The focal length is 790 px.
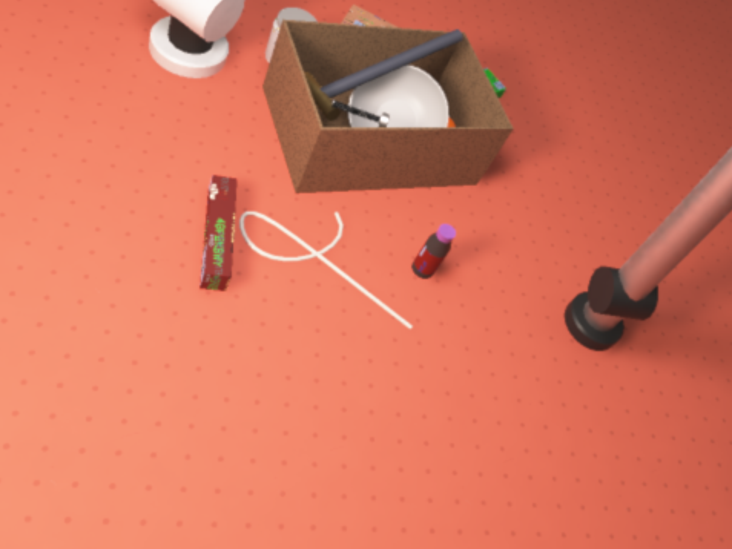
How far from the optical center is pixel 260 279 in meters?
1.286

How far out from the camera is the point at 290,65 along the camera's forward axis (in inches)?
53.92

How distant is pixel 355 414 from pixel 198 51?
73.0 cm

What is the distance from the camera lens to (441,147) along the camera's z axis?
4.627ft

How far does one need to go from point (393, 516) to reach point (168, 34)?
36.90 inches

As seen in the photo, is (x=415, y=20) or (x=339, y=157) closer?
(x=339, y=157)

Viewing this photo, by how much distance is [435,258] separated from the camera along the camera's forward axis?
1.335 meters

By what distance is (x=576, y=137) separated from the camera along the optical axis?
174.9 cm

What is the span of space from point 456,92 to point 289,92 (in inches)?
14.91

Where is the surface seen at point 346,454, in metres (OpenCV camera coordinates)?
(-0.027, 0.258, 1.169)

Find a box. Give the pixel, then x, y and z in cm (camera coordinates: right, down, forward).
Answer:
[218,233], at (-22.7, -6.5, 125.6)

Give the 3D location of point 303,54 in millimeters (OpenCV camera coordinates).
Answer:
(-119, -413, 1469)

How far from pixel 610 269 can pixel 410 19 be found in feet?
2.680

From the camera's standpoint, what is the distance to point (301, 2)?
170.1 centimetres

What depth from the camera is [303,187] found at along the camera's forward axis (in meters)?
1.395

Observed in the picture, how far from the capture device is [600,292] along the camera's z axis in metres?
1.341

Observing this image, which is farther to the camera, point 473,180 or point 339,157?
point 473,180
